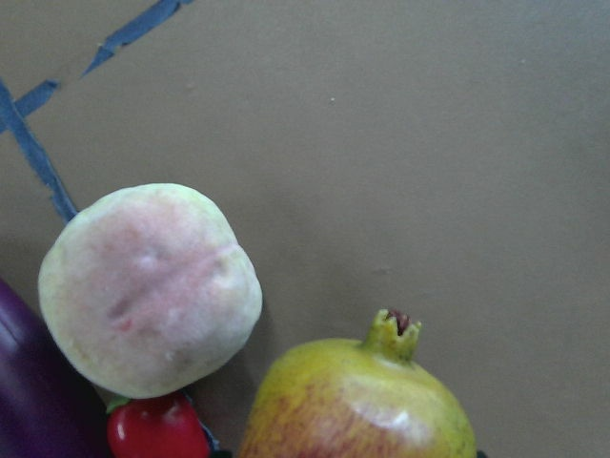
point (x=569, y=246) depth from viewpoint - 195 mm
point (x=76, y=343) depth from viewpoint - 142 mm
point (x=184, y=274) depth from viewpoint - 143 mm
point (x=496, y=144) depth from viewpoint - 201 mm
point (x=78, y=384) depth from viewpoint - 180 mm
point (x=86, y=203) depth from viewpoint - 212 mm
